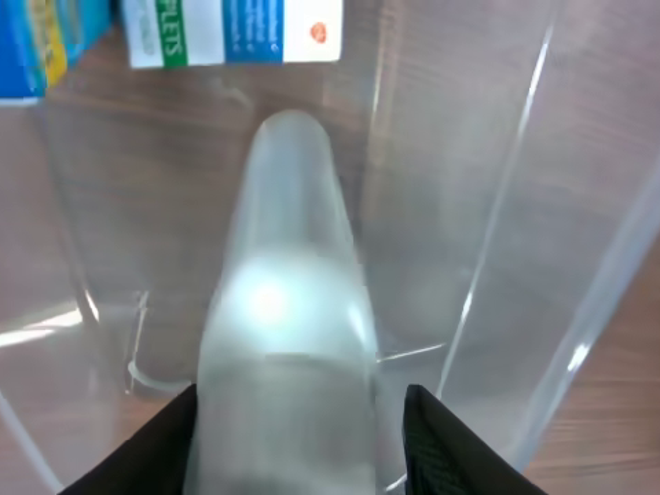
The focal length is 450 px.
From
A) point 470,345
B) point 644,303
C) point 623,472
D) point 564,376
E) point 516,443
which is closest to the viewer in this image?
point 470,345

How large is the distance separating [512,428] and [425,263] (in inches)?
7.76

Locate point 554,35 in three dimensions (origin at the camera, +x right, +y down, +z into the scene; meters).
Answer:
(0.080, -0.076, 0.162)

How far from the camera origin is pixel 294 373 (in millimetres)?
87

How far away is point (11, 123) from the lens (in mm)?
128

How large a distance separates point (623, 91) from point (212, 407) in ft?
0.648

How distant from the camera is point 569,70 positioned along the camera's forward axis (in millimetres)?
172

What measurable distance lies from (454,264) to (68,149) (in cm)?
16.7

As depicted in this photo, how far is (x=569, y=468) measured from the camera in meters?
0.411

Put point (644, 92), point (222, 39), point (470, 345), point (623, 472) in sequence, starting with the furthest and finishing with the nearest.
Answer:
point (623, 472) > point (470, 345) > point (644, 92) > point (222, 39)

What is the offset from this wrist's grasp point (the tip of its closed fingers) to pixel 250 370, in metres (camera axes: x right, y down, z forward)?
(-0.010, -0.010, -0.008)

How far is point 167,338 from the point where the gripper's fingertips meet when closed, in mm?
117

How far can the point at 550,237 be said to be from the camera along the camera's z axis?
223 mm

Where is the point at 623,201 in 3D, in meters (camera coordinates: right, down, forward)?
(0.143, -0.022, 0.223)

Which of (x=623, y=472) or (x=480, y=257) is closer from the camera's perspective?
(x=480, y=257)

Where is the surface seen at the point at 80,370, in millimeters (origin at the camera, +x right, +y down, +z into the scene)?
(-109, 54, 188)

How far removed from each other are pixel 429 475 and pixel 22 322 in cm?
16.4

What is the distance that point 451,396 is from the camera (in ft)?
0.932

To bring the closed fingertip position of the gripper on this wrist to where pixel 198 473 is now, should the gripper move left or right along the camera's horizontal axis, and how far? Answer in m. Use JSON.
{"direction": "left", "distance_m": 0.018}

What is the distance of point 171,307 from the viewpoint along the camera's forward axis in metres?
0.182

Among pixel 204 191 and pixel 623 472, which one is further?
pixel 623 472

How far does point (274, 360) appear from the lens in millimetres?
87

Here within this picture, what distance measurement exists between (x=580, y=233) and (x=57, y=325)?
0.244 meters

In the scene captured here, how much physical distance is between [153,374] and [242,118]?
0.126 m

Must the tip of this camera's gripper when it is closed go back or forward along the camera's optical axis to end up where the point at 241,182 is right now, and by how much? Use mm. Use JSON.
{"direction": "forward", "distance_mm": 64}

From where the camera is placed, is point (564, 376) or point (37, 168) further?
point (564, 376)

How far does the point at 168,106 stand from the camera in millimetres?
138
